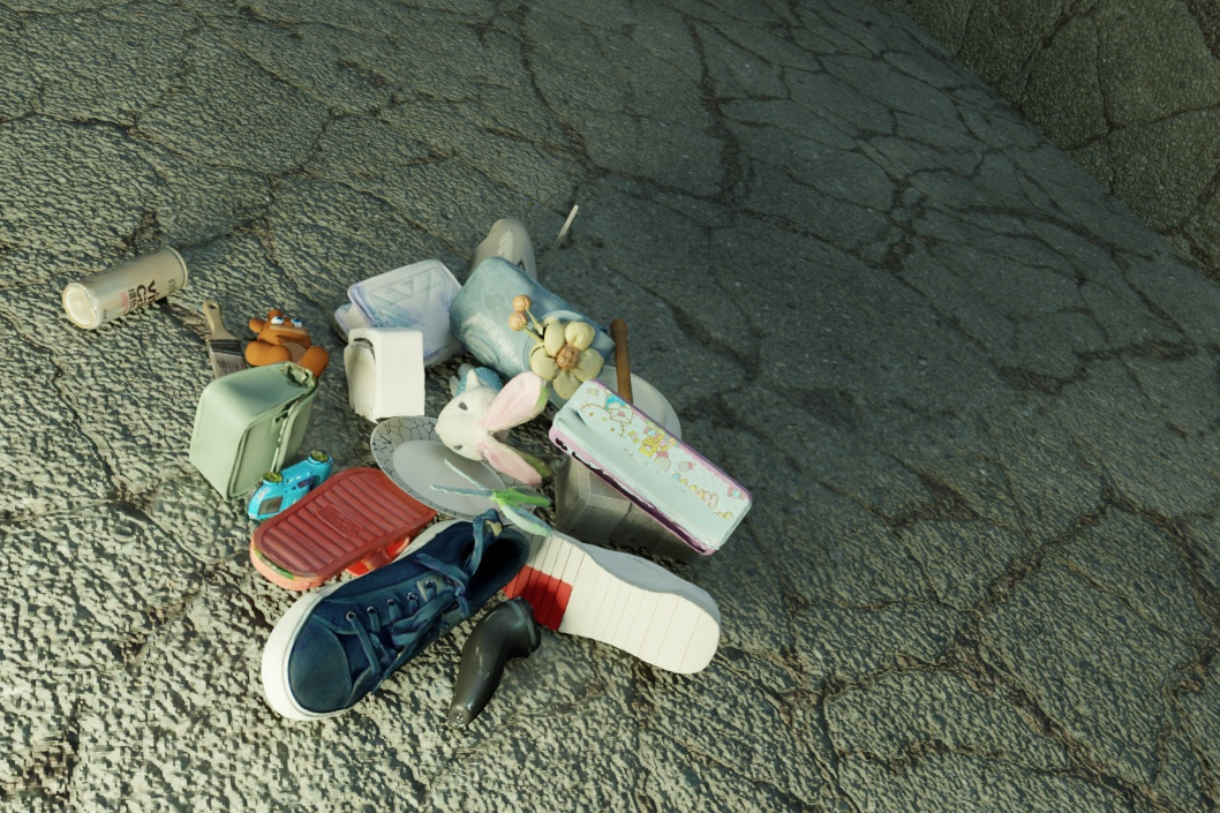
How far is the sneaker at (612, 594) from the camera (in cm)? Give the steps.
Edge pixels: (523, 567), (720, 637)
Actual size across the view ≈ 20.9 cm
Apparent size = sqrt((720 - 523)^2 + (637 - 567)^2) = 209 px
Focal length ≈ 1060 px
Distance from the camera = focal length * actual size / apparent size = 1060 * 20.9 / 209 = 106.0 cm
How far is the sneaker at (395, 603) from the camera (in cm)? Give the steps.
Edge pixels: (264, 699), (500, 519)
Actual size across the view ≈ 25.5 cm
Apparent size = sqrt((500 - 264)^2 + (699 - 519)^2) = 297 px
Distance from the camera = focal length * actual size / apparent size = 1060 * 25.5 / 297 = 91.0 cm
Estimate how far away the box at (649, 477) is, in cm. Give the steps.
Edge pixels: (563, 403), (734, 530)
Actual size across the view ≈ 21.9 cm
Apparent size = sqrt((734 - 563)^2 + (530 - 403)^2) = 213 px
Distance from the camera = focal length * actual size / apparent size = 1060 * 21.9 / 213 = 109.0 cm
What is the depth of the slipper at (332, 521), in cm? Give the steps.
Edge pixels: (268, 580), (402, 491)
Actual size across the view ≈ 15.3 cm
Apparent size = sqrt((402 - 268)^2 + (580 - 491)^2) = 161 px
Distance from the camera = focal length * actual size / apparent size = 1060 * 15.3 / 161 = 100.7 cm
